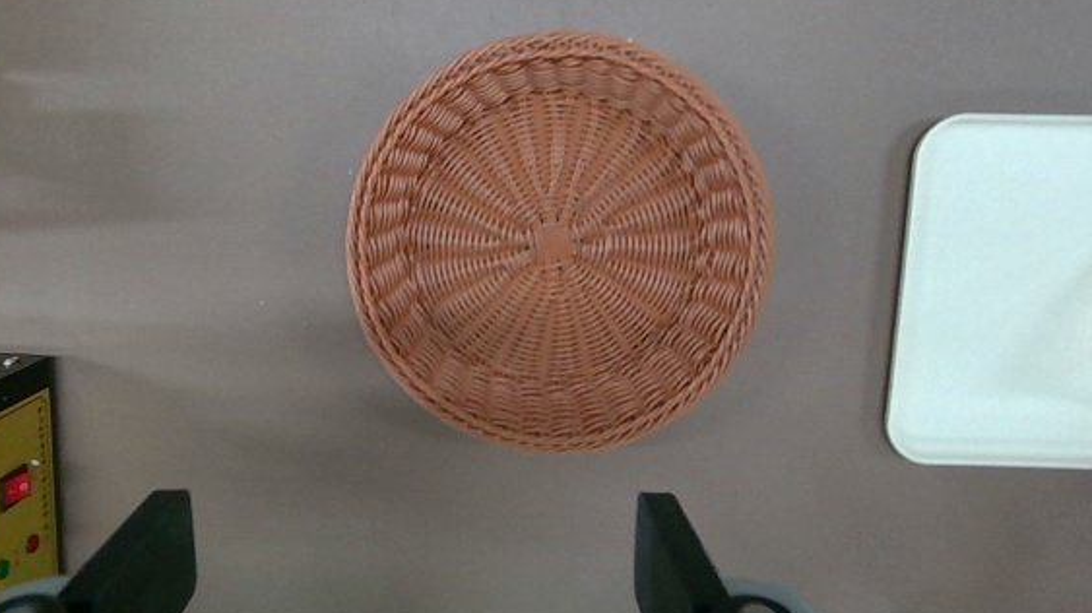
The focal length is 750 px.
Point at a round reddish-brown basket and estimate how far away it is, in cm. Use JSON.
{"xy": [559, 237], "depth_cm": 55.9}
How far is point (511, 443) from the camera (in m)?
0.545
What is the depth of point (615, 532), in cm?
60.5
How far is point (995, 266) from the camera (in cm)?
55.9
